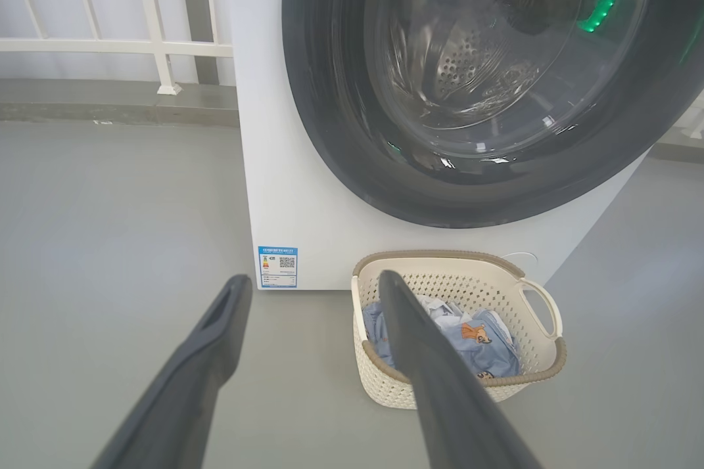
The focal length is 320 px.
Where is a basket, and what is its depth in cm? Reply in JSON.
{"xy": [471, 279], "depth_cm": 56.3}
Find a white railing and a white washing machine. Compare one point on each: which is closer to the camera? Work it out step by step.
White railing: pixel (162, 47), depth: about 84.1 cm
White washing machine: pixel (453, 118), depth: about 42.8 cm
Compare the depths: 42.8 < 84.1
Answer: white washing machine
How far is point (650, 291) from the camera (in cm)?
66.1
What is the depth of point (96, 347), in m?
0.489
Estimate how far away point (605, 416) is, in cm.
46.7
